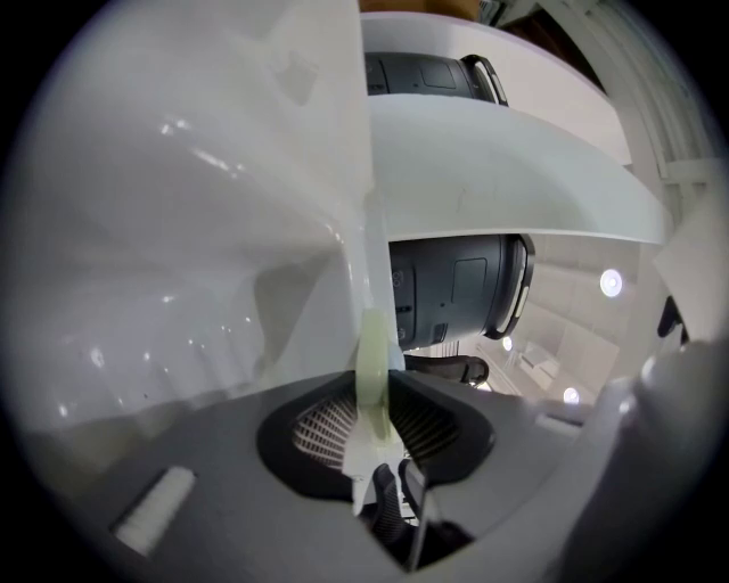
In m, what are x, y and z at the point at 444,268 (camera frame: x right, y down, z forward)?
(0.247, -0.073, 0.507)

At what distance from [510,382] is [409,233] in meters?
6.880

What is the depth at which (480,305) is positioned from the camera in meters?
0.568

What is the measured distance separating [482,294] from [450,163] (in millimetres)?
512

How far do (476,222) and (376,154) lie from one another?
15.5 cm

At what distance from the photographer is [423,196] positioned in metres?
0.190

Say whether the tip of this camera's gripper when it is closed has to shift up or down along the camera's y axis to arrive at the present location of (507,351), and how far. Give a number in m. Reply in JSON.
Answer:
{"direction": "down", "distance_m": 1.974}

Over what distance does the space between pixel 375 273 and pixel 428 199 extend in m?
0.117

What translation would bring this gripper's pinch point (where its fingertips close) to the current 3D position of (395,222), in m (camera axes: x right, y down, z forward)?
(0.029, -0.138, 0.091)

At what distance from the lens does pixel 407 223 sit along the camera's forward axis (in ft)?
0.657

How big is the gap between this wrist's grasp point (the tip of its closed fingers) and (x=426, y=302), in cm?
49.0

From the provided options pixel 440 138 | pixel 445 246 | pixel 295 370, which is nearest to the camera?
pixel 295 370

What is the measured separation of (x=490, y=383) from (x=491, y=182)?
7.444 meters

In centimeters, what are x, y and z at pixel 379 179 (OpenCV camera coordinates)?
(1.7, -13.7, 18.8)

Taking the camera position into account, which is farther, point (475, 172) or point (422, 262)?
point (422, 262)

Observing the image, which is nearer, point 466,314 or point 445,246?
point 445,246

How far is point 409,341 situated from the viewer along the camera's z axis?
64.8 cm

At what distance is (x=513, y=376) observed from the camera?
4.229 m

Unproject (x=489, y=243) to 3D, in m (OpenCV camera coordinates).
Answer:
(0.395, -0.156, 0.472)

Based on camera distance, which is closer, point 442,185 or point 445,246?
point 442,185

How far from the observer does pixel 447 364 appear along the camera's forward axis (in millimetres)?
903

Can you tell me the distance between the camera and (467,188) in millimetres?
183

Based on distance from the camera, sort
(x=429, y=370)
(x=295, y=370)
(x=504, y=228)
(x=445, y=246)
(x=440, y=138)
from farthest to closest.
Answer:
(x=429, y=370), (x=445, y=246), (x=504, y=228), (x=440, y=138), (x=295, y=370)

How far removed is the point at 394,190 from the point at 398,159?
0.041 meters

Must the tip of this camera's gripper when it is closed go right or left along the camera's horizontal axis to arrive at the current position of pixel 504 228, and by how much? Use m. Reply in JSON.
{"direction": "right", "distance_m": 0.184}

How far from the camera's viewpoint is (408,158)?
0.178 metres

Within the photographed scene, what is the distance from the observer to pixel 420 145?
0.564 ft
